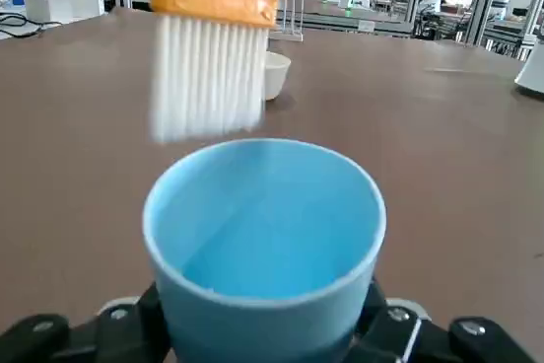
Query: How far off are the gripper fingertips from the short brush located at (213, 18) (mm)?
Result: Approximately 100mm.
